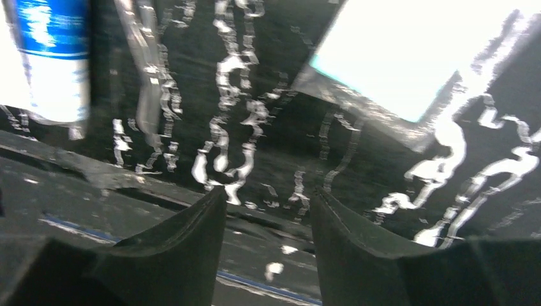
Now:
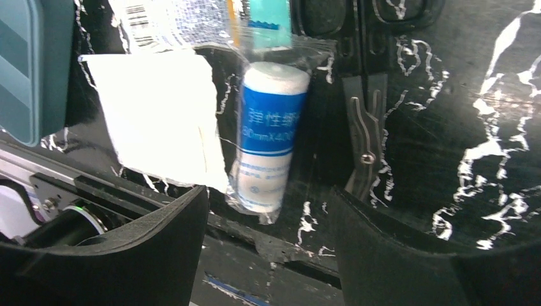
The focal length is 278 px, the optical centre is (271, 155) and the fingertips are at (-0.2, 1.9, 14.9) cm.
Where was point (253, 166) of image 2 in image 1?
[37, 68]
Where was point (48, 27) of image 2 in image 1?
out of view
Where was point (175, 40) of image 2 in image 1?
out of view
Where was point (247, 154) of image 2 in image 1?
[28, 55]
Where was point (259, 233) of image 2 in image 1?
[84, 158]
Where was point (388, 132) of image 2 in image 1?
[167, 48]
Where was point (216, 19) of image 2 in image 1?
out of view
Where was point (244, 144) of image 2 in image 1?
[22, 44]
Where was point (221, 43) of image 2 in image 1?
out of view
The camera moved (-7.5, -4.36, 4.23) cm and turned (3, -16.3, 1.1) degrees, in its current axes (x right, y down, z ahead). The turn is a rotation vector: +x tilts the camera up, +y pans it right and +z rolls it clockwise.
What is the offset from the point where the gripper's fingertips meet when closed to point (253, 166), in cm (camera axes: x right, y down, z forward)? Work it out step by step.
In image 1: (37, 68)
Lens distortion: small
With the camera's turn undone = (37, 68) rotated by (-3, 16.3, -1.1) degrees = (149, 100)
Disparity in x = 149 - 253 = -104 px
Pixels from centre = 149 - 271 = -122 px
Depth = (focal length * move right - pixels from centre * move ahead) / disparity = (278 * (-7.5) - (-122) * 4.23) / (-104) = (-2085 - (-516.06)) / (-104) = -1568.94 / (-104) = 15.1 cm
Right of the camera = (x - centre x) * depth / focal length = (253 - 271) * 15.1 / 278 = -1.0 cm
Down from the camera = (y - centre y) * depth / focal length = (166 - 155) * 15.1 / 278 = 0.6 cm
From the fingertips = (right, down, depth) - fingertips = (-1.0, 0.6, 15.1) - (-0.2, 1.9, 14.9) = (-0.8, -1.3, 0.2) cm
Would the fingertips close on that exact spot? maybe
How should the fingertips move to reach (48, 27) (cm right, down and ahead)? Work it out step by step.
In image 1: out of view, so can't triangulate
Depth by eye ≈ 17.1 cm
Right of the camera ≈ -13.9 cm
Down from the camera ≈ -8.0 cm
From the fingertips = (right, down, depth) - fingertips = (-13.9, -8.0, 17.1) - (-0.2, 1.9, 14.9) = (-13.7, -9.9, 2.2) cm
Would the fingertips close on that exact spot? no
